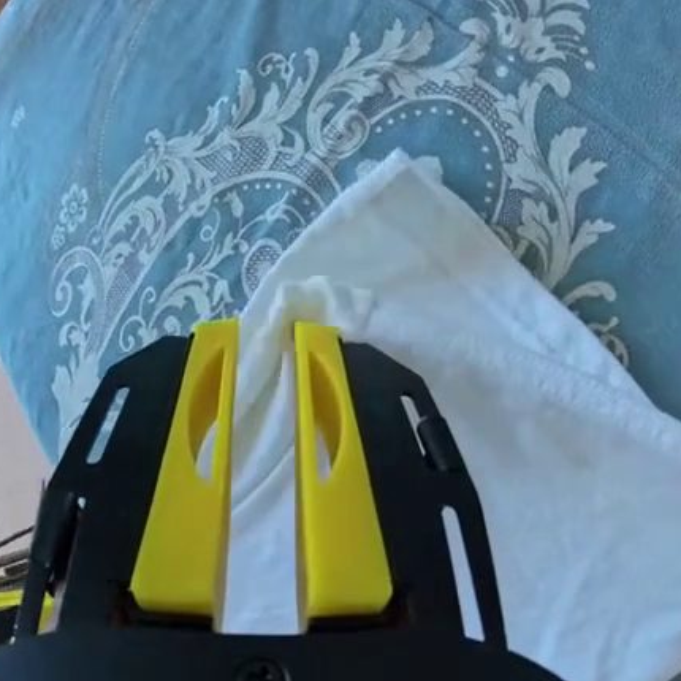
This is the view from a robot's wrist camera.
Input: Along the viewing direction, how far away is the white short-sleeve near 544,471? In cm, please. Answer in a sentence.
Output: Looking through the camera, the white short-sleeve near 544,471 is about 21.1 centimeters away.
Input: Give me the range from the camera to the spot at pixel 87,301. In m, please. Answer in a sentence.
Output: The estimated depth of the spot at pixel 87,301 from the camera is 0.349 meters.
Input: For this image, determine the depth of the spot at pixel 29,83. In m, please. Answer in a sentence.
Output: The distance from the camera to the spot at pixel 29,83 is 0.397 meters.
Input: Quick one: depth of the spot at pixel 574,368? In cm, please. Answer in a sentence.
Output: Measured from the camera, the spot at pixel 574,368 is 20.9 centimeters away.
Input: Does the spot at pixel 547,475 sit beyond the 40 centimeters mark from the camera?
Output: no
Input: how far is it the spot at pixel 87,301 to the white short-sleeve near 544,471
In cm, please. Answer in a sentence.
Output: Going straight from the spot at pixel 87,301 to the white short-sleeve near 544,471 covers 36.8 centimeters.
